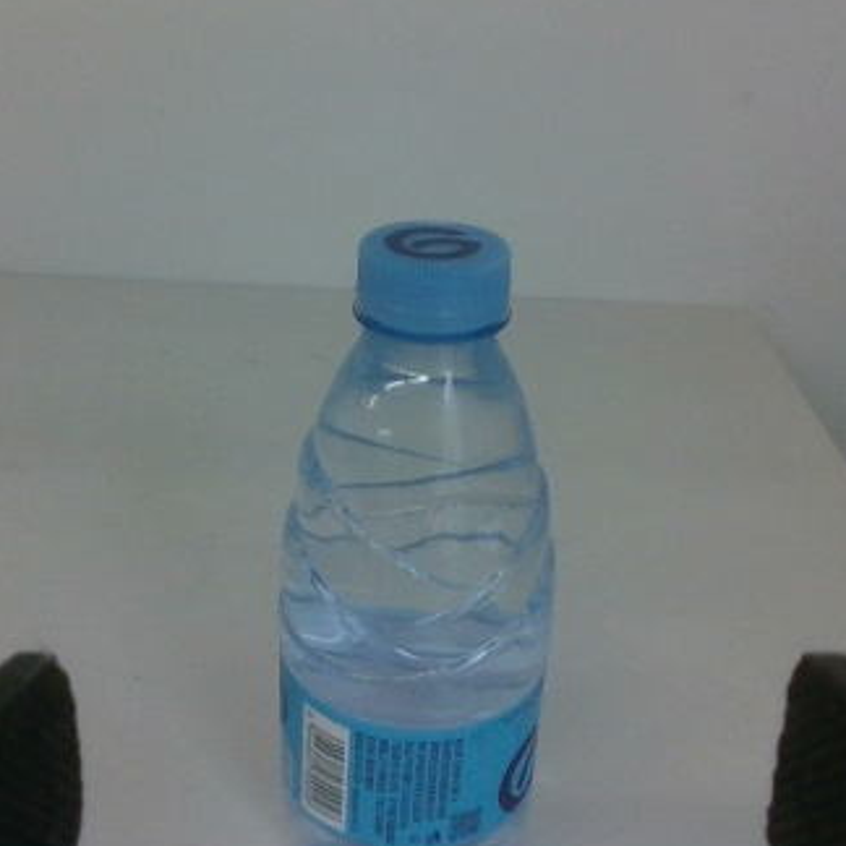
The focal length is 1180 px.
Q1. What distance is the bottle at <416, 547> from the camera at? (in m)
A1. It's about 0.241 m away.

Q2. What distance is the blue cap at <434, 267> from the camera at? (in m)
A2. It's about 0.228 m away.

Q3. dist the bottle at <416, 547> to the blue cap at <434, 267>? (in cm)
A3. Close to 5.7 cm.

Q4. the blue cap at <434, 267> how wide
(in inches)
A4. Approximately 1.1 in.

